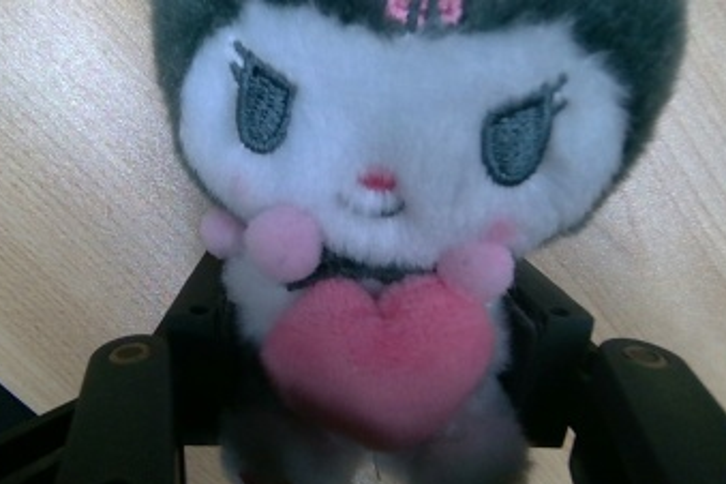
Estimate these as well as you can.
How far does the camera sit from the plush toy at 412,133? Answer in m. 0.056 metres
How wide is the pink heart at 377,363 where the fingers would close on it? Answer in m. 0.028 metres
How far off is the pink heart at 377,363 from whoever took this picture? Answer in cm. 6.4 centimetres
